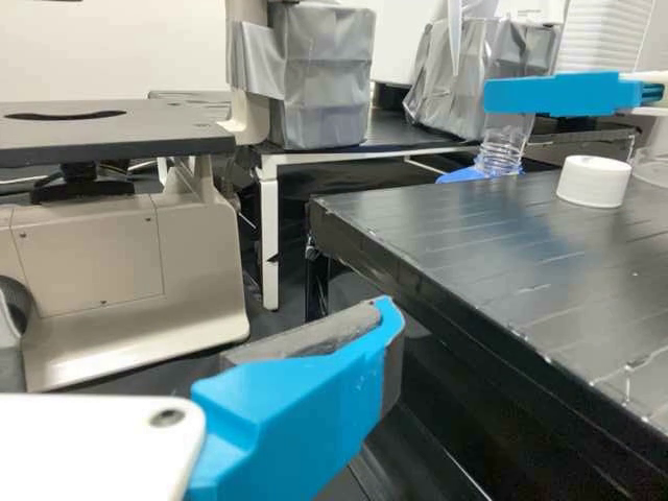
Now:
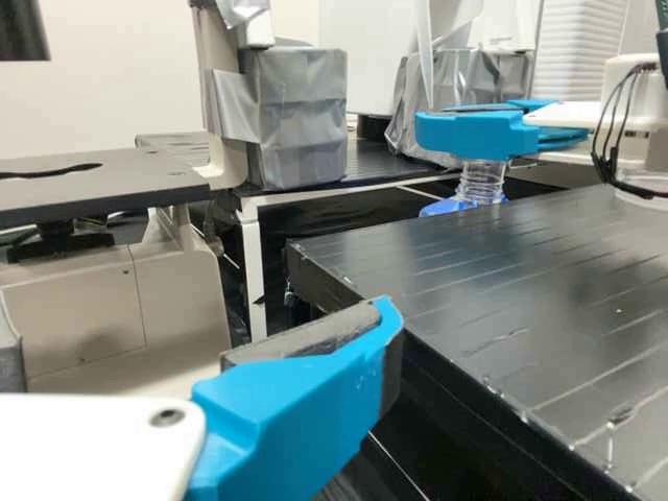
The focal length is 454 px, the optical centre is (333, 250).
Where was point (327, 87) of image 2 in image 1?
[353, 47]
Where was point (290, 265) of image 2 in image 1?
[313, 220]
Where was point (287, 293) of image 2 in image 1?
[308, 248]
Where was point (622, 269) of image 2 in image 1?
[640, 239]
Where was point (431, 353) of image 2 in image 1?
[457, 300]
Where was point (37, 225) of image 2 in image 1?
[60, 169]
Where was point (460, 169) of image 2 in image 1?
[479, 141]
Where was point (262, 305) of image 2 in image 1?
[275, 263]
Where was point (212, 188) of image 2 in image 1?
[236, 141]
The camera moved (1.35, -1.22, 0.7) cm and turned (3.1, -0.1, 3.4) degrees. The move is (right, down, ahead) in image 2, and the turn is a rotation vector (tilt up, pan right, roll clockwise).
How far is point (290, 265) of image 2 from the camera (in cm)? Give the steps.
In image 1: (313, 220)
Lens distortion: small
With the camera's turn undone = (313, 220) rotated by (-3.1, 0.1, -3.4) degrees = (313, 246)
Parallax in x = 313 - 290 = 23 px
Pixels from centre = 313 - 333 = -20 px
Depth = (focal length * move right - pixels from centre * move ahead) / parallax = (454 * 1.35 - (-20) * 0.7) / 23 = (612.9 - (-14)) / 23 = 626.9 / 23 = 27.3 cm
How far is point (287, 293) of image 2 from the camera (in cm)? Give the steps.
In image 1: (308, 248)
Lens distortion: small
With the camera's turn undone = (308, 248) rotated by (-3.1, 0.1, -3.4) degrees = (309, 274)
Parallax in x = 309 - 287 = 22 px
Pixels from centre = 309 - 333 = -24 px
Depth = (focal length * move right - pixels from centre * move ahead) / parallax = (454 * 1.35 - (-24) * 0.7) / 22 = (612.9 - (-16.8)) / 22 = 629.7 / 22 = 28.6 cm
